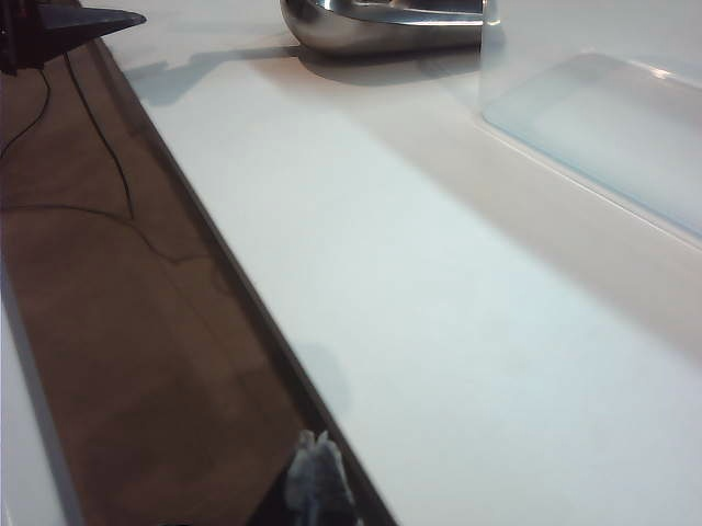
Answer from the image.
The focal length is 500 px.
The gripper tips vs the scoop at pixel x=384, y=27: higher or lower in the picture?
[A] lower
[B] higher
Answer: A
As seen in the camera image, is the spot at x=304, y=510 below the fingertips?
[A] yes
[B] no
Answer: A
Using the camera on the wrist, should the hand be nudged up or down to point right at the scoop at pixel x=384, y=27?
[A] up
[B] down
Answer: A
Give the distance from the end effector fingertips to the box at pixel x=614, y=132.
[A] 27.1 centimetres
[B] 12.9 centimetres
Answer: A
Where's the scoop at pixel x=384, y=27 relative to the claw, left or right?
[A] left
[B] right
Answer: B
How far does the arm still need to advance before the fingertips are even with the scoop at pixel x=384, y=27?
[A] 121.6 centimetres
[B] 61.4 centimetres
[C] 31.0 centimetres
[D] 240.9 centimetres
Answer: C
